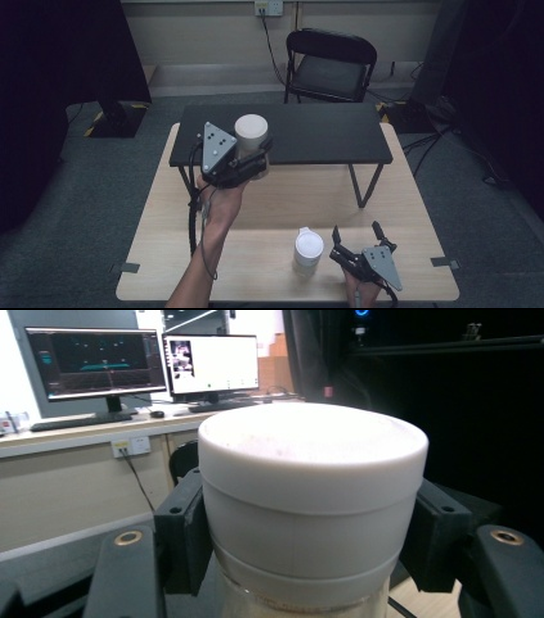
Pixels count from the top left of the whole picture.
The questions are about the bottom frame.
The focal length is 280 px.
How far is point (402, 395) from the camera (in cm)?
139.4
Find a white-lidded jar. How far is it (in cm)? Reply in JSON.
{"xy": [312, 503], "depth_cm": 5.7}
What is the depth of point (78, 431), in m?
1.277
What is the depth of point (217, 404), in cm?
184.7
